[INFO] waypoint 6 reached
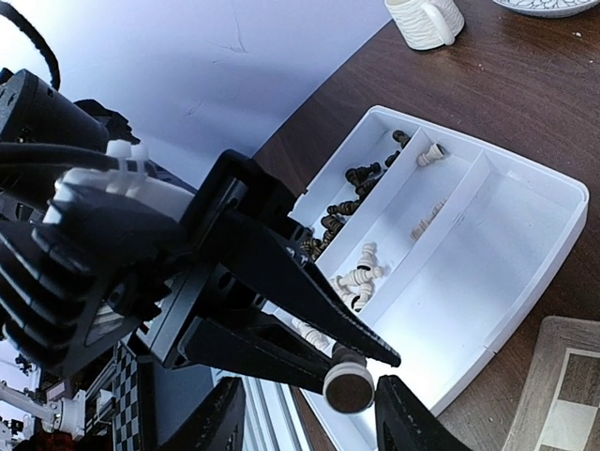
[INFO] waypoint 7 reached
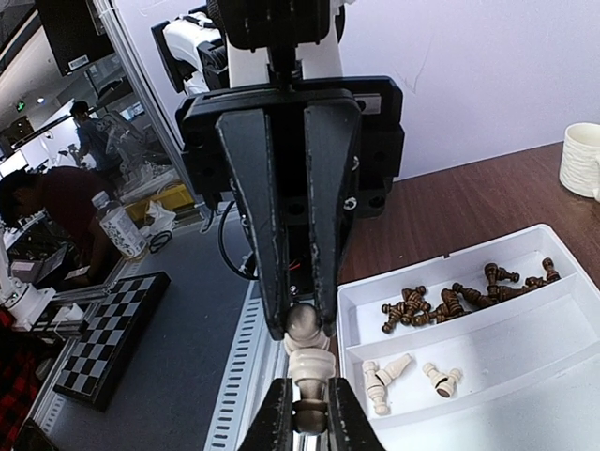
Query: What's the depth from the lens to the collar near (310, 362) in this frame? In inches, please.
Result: 3.6 in
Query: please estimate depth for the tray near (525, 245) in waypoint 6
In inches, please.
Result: 8.4 in
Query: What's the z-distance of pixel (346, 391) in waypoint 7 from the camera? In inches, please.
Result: 3.2 in
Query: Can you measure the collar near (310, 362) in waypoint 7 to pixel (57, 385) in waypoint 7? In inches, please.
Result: 21.8 in
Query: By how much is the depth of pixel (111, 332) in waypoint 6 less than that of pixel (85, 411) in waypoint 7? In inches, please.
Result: 11.3 in
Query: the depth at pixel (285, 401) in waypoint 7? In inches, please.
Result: 3.0 in
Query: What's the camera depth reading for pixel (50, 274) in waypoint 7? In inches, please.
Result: 47.7 in
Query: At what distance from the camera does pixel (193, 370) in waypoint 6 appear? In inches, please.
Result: 17.1 in
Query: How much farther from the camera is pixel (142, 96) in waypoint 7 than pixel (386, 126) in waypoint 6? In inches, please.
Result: 7.8 in
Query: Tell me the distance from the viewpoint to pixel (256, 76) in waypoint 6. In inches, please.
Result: 22.5 in
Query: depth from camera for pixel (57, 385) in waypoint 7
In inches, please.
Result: 14.7 in
